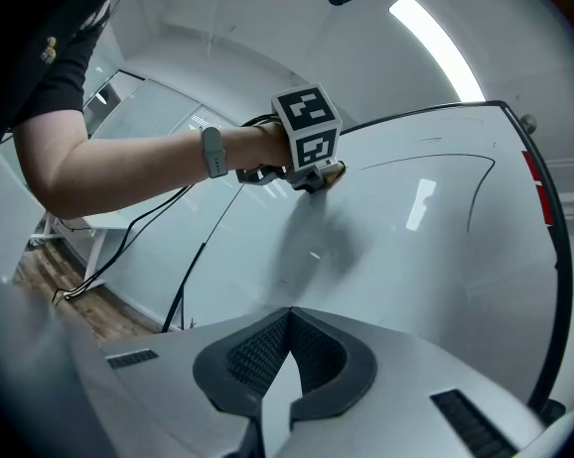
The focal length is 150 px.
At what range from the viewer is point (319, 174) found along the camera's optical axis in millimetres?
278

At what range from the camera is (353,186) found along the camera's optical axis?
0.829ft

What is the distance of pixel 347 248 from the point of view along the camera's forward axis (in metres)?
0.199

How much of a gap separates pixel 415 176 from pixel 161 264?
1.722 metres

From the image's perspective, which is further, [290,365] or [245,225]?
[245,225]

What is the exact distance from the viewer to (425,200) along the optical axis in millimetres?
144

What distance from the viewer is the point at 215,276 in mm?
516

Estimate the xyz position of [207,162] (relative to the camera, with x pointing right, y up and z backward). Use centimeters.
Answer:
(-9.5, 8.0, -16.1)

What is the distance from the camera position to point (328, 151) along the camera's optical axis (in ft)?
0.615

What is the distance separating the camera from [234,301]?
33.5cm

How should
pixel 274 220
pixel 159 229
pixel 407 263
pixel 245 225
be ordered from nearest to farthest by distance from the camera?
pixel 407 263 → pixel 274 220 → pixel 245 225 → pixel 159 229

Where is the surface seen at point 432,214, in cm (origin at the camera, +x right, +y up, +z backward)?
(16.8, 1.8, -13.1)

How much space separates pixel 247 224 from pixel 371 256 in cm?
44.8

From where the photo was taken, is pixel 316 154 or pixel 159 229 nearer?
pixel 316 154

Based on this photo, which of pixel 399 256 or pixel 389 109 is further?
pixel 389 109

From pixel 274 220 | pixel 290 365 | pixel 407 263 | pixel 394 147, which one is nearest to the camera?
pixel 407 263

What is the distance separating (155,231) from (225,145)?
60.62 inches

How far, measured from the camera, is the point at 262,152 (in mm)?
185

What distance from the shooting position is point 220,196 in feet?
4.553

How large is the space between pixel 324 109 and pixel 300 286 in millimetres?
242

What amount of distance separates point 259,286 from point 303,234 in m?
0.141

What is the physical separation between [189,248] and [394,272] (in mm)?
1492

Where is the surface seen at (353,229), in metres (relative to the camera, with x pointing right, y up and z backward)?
(0.097, 0.000, -0.208)
